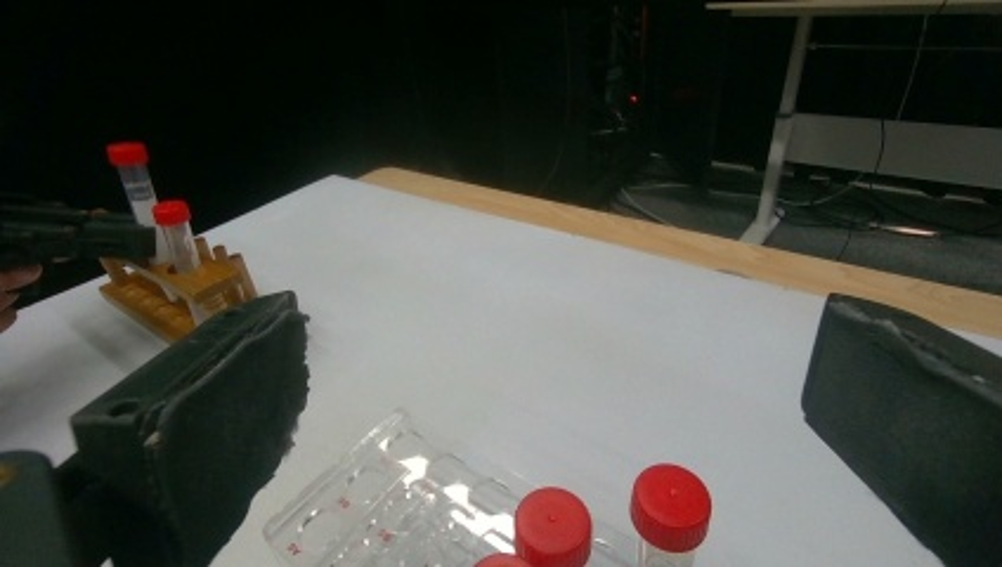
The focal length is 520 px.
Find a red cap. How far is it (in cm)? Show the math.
Pixel: (669, 502)
Edges: (632, 507), (710, 507)
Size in the image = 710 - 632 = 78 px
True size ≈ 2.0 cm
Depth = focal length · true size / size in the image = 520 · 2.0 / 78 = 13.3 cm
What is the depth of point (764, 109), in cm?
193.2
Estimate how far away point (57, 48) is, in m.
0.901
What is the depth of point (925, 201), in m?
1.750
